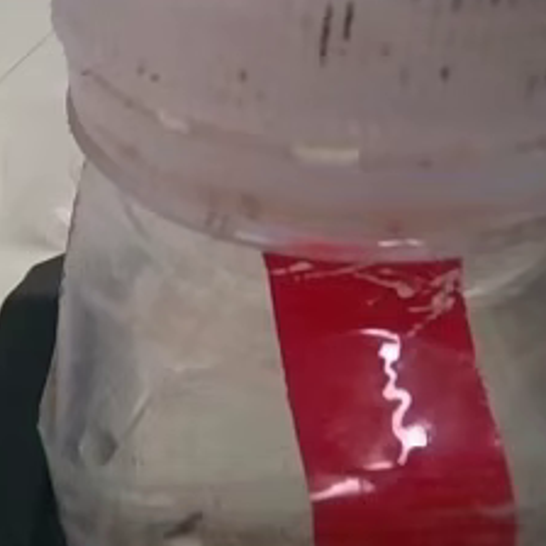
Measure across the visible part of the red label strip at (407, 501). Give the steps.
Real size ~ 1.2 cm
Edges: (313, 514), (513, 488)
Apparent size = sqrt((513 - 313)**2 + (514 - 488)**2) = 202 px
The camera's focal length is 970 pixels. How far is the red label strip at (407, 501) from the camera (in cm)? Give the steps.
Distance from the camera = focal length * real size / apparent size = 970 * 1.2 / 202 = 5.8 cm
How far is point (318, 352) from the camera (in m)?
0.059
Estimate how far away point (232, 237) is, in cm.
6.0
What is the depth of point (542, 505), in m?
0.055
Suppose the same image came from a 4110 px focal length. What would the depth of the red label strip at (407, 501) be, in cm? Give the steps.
Distance from the camera = focal length * real size / apparent size = 4110 * 1.2 / 202 = 24.4 cm
